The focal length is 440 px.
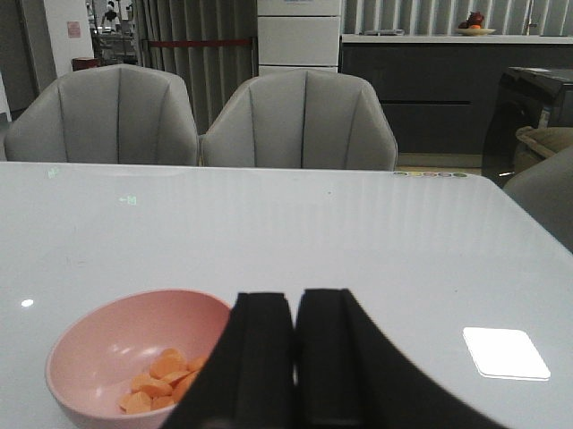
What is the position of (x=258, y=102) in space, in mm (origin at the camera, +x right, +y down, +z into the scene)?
(-67, -266, 1150)

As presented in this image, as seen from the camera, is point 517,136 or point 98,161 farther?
point 517,136

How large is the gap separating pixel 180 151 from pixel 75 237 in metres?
0.526

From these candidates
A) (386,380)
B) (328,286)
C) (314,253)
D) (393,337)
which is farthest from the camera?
(314,253)

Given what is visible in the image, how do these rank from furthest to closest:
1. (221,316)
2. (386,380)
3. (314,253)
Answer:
1. (314,253)
2. (221,316)
3. (386,380)

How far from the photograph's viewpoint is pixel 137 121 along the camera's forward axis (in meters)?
1.179

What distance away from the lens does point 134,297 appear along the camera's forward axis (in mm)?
371

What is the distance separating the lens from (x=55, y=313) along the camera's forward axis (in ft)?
1.473

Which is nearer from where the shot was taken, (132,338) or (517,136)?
(132,338)

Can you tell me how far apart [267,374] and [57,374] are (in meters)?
0.286

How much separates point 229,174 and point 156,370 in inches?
21.23

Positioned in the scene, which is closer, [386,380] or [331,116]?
[386,380]

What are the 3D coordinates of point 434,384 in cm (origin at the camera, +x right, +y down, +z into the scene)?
(2.4, 2.9, 7.2)

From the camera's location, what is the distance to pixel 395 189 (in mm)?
776

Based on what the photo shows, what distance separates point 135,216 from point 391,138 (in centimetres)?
61.9

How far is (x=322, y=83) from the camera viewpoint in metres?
1.152

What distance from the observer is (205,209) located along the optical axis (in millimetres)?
697

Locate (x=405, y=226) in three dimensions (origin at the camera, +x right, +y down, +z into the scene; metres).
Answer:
(0.177, 0.033, 0.644)

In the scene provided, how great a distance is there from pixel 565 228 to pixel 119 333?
26.84 inches

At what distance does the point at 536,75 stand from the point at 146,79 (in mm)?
1520

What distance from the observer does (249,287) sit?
492mm

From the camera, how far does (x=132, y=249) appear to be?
0.574m

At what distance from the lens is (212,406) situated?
6.9 centimetres
